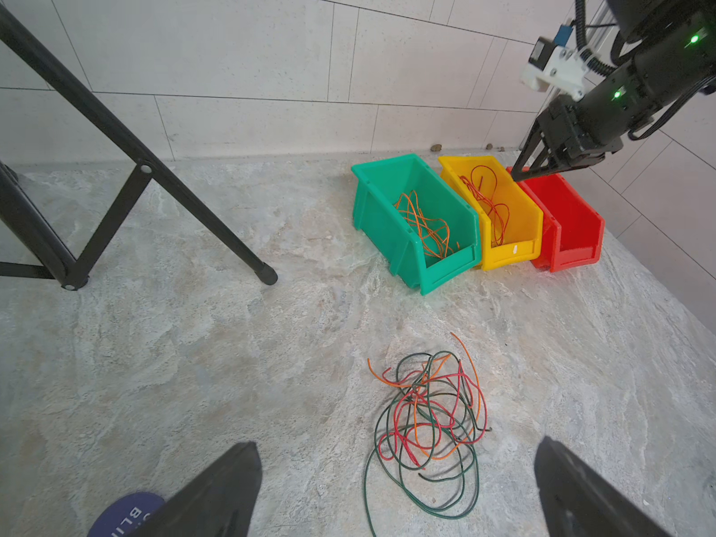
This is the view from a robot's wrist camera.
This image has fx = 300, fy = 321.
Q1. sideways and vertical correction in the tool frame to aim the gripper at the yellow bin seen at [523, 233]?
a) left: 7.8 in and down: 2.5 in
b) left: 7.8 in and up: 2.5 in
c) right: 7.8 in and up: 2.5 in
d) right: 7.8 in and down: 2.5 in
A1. d) right: 7.8 in and down: 2.5 in

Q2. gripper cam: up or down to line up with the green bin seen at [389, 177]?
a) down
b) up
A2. b) up

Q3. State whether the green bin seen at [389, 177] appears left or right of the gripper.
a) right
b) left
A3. b) left

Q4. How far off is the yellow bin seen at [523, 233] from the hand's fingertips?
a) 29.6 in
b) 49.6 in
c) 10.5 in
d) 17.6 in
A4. d) 17.6 in

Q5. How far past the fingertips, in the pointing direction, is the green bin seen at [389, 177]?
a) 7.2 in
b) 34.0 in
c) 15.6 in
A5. c) 15.6 in

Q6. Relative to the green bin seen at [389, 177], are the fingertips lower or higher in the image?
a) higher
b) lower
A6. b) lower

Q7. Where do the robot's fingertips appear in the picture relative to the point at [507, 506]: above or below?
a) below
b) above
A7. b) above

